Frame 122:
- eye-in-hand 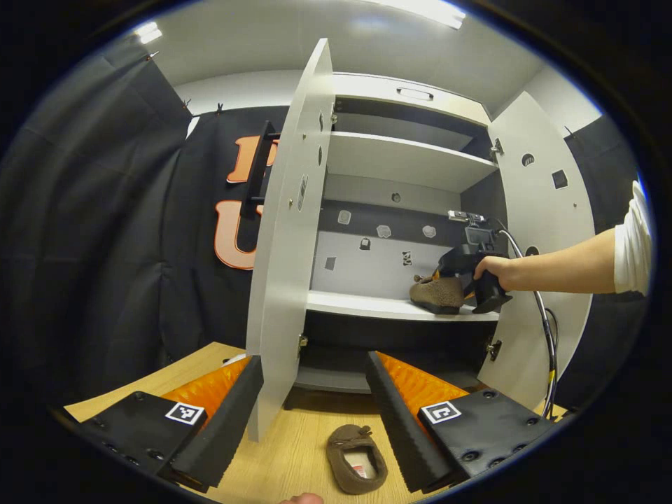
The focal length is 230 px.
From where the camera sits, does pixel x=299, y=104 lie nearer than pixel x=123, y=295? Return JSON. {"estimate": true}
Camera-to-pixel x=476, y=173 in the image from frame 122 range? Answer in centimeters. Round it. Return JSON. {"estimate_cm": 66}
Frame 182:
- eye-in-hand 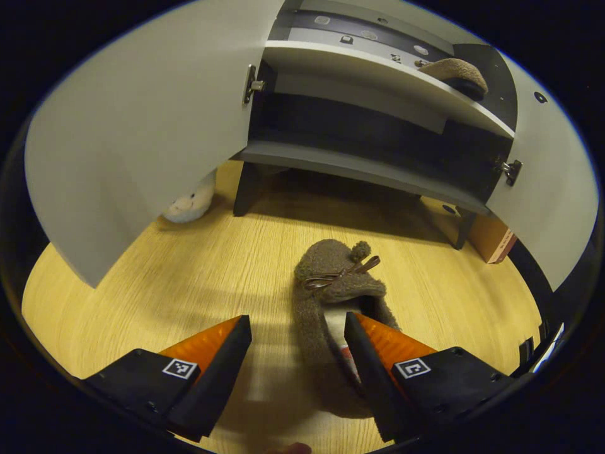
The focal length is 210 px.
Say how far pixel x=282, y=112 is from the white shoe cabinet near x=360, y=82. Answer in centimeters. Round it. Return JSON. {"estimate_cm": 24}
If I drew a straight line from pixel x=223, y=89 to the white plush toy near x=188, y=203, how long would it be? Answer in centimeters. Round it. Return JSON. {"estimate_cm": 19}
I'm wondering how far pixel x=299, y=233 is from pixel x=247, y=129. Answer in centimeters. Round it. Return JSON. {"estimate_cm": 19}
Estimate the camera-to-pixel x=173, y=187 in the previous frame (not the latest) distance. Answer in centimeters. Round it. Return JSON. {"estimate_cm": 81}
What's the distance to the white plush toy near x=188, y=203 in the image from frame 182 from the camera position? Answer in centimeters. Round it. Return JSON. {"estimate_cm": 26}
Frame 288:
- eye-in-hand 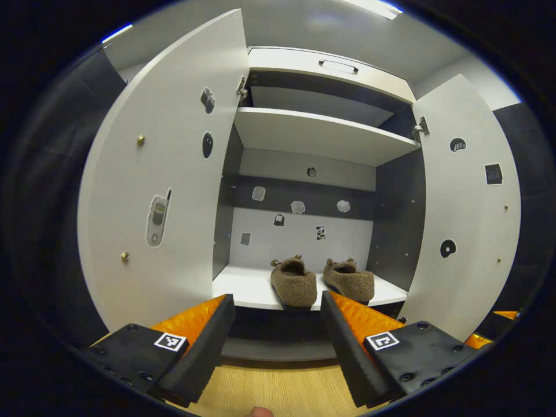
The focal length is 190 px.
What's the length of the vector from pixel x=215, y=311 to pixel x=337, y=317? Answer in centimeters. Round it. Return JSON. {"estimate_cm": 9}
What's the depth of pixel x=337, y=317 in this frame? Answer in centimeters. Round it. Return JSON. {"estimate_cm": 10}
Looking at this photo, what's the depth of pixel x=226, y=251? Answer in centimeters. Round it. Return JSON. {"estimate_cm": 57}
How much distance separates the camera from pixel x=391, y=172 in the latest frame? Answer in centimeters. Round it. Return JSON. {"estimate_cm": 56}
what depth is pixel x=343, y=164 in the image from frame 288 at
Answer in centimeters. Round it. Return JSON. {"estimate_cm": 67}
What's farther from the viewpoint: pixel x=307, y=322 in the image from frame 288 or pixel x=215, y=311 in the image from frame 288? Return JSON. {"estimate": "pixel x=307, y=322 in the image from frame 288"}
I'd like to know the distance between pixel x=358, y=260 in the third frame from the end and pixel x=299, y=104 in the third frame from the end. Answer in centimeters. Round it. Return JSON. {"estimate_cm": 66}
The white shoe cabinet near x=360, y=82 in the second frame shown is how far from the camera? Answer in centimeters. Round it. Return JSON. {"estimate_cm": 39}
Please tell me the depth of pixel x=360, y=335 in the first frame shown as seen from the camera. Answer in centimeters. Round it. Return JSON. {"estimate_cm": 71}
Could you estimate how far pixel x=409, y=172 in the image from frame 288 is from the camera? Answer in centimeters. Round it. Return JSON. {"estimate_cm": 47}
